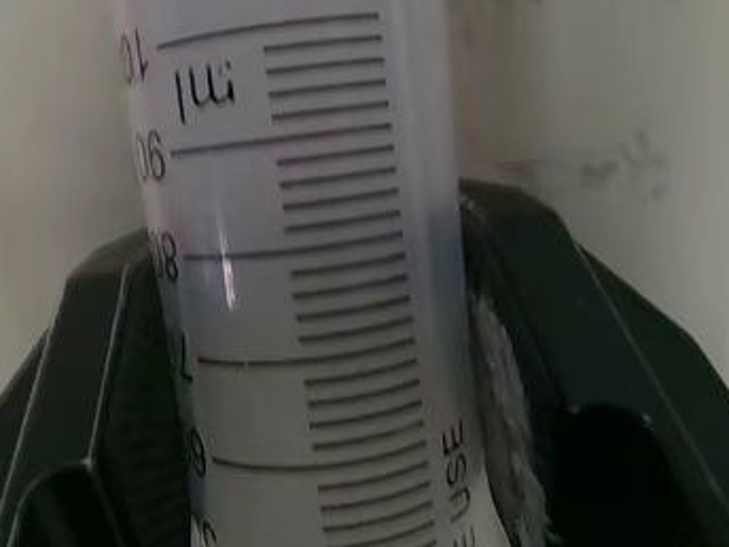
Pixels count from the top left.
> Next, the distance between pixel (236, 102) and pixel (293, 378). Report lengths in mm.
About 26 millimetres
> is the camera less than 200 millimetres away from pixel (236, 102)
Yep
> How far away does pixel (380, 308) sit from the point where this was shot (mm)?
About 80 millimetres
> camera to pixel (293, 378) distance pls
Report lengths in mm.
About 80 millimetres
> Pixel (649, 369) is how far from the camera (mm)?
About 68 millimetres
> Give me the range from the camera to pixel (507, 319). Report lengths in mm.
About 76 millimetres
